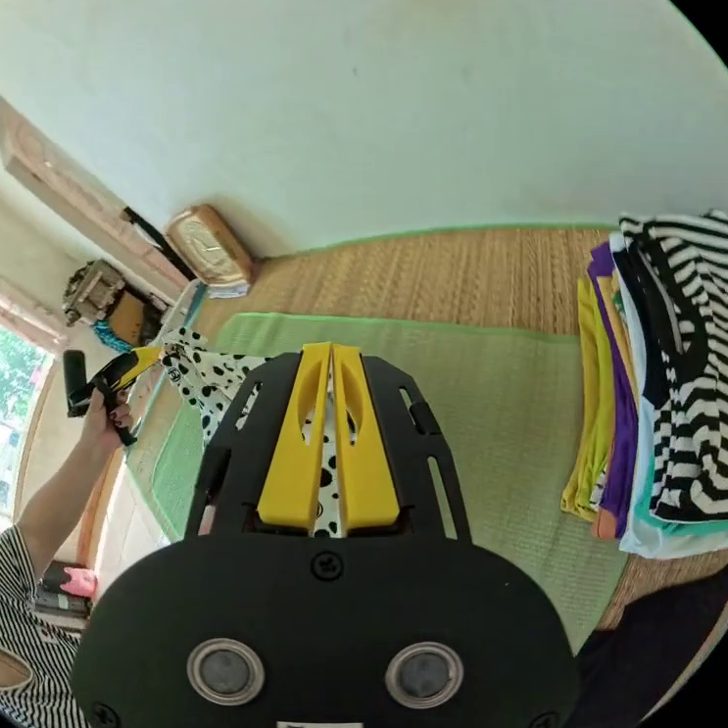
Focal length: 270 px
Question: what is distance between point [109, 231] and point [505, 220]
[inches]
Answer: 78.2 inches.

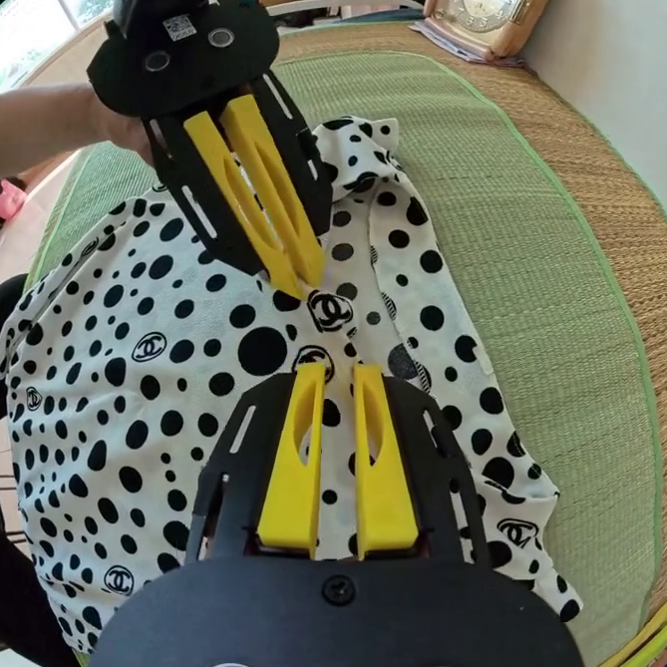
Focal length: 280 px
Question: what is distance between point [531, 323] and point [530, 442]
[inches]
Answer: 3.4 inches.

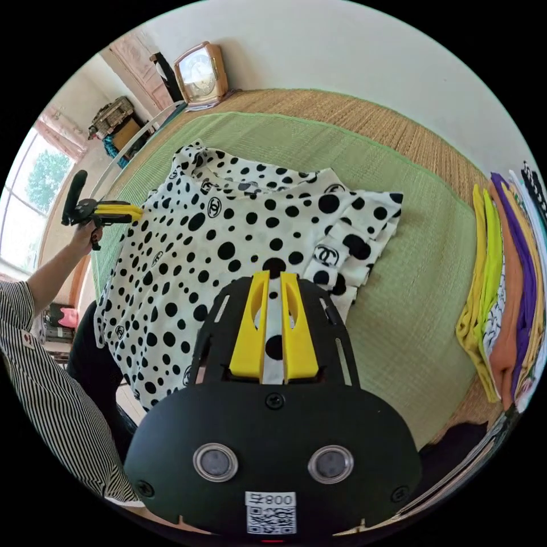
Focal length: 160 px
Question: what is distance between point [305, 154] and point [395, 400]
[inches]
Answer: 14.7 inches.

